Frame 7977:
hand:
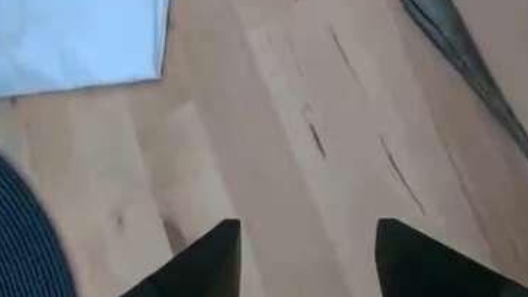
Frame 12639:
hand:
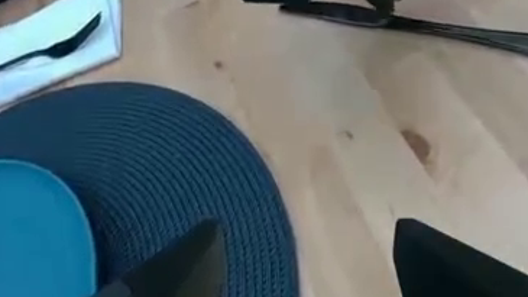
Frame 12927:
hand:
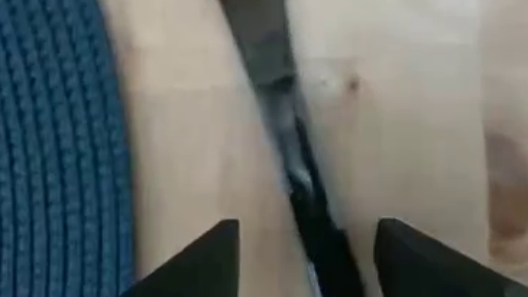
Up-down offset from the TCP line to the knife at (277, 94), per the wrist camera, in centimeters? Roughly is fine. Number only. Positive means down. -3
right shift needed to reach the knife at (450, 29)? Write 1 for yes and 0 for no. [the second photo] 1
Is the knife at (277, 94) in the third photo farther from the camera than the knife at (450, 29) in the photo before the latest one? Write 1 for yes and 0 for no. 0
